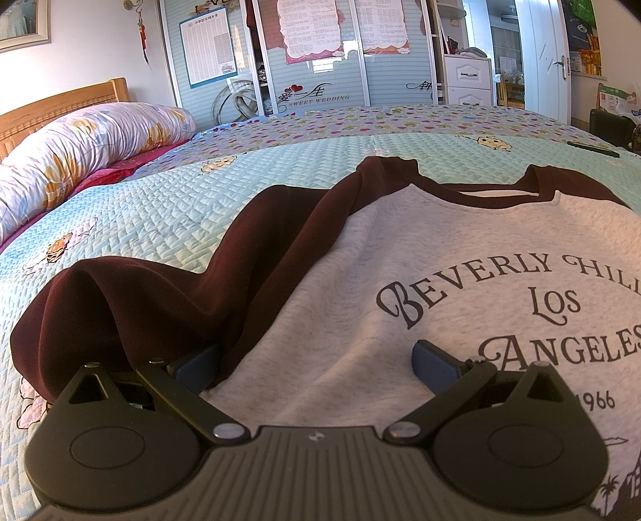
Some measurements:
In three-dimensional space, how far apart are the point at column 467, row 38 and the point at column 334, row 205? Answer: ~2.47 meters.
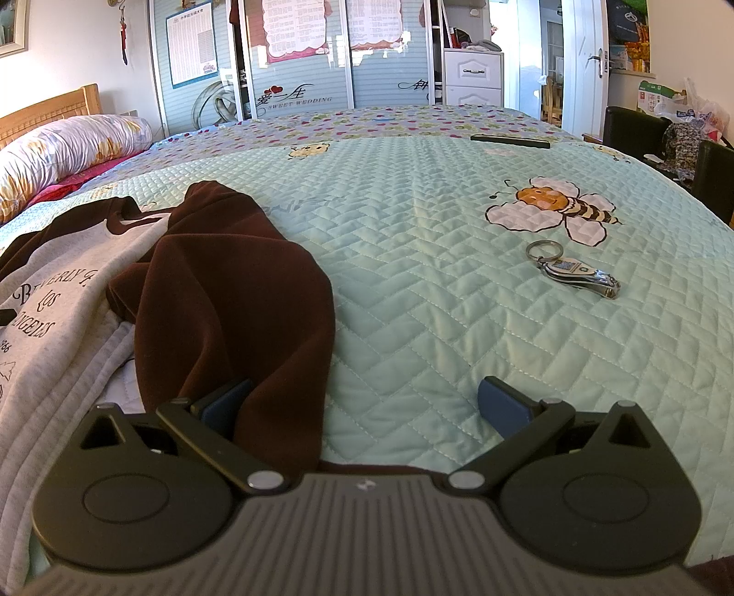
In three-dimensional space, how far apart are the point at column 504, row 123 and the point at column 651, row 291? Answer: ~0.72 meters.
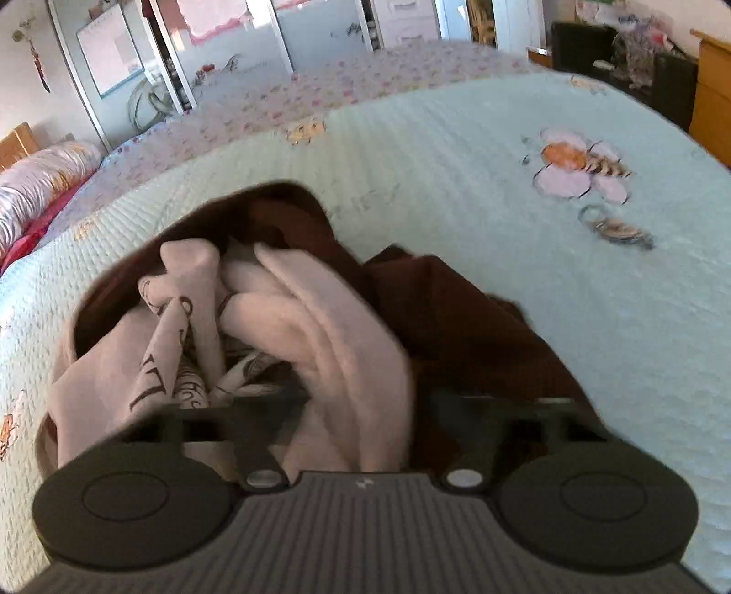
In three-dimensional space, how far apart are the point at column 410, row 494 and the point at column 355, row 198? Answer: ~0.33 meters.
